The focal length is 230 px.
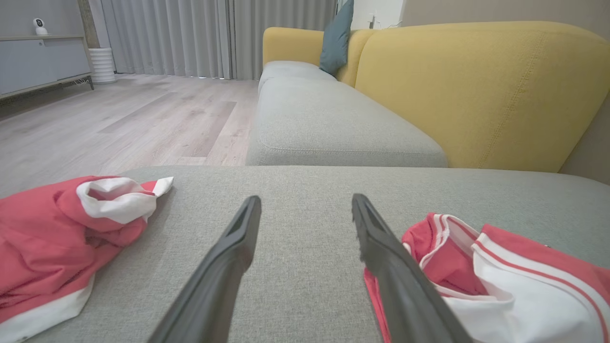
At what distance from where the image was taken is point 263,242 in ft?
0.807

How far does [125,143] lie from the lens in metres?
1.283

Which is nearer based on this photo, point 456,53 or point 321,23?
point 456,53

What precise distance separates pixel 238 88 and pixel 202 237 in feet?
9.412

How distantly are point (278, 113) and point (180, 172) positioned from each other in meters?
0.438

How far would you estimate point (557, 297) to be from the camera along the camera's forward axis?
5.41 inches

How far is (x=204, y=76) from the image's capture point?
10.864 ft

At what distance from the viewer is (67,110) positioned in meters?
1.680

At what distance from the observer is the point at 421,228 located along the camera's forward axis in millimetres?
198

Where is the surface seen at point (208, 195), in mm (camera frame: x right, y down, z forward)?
(-132, 18, 318)

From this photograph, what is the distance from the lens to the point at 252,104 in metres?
2.249

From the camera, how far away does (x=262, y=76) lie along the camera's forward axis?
1729mm

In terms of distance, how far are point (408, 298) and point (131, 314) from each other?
21.4 centimetres

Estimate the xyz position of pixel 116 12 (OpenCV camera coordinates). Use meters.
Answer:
(-2.398, -2.172, 2.801)

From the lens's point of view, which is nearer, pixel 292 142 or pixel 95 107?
pixel 292 142

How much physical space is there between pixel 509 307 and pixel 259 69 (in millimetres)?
3769

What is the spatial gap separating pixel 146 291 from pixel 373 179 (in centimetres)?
32.8

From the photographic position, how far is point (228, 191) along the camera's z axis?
0.328 m

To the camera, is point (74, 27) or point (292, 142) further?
point (74, 27)

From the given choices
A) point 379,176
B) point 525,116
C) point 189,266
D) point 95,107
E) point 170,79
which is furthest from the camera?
point 170,79

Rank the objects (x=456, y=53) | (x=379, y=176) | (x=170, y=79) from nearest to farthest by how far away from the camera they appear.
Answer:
1. (x=379, y=176)
2. (x=456, y=53)
3. (x=170, y=79)

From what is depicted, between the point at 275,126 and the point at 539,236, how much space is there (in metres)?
0.573

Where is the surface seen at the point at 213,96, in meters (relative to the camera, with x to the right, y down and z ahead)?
(-0.931, -0.866, 2.341)
